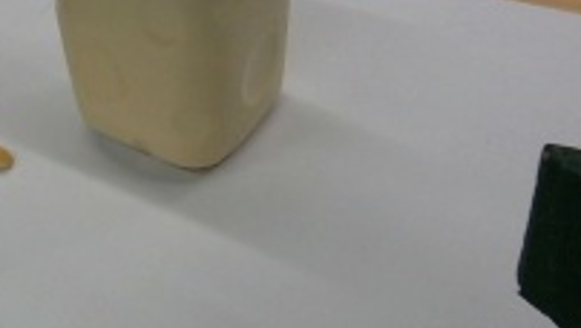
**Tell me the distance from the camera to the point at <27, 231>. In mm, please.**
247 mm.

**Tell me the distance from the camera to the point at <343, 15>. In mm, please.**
375 mm.

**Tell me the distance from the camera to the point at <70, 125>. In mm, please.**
293 mm.

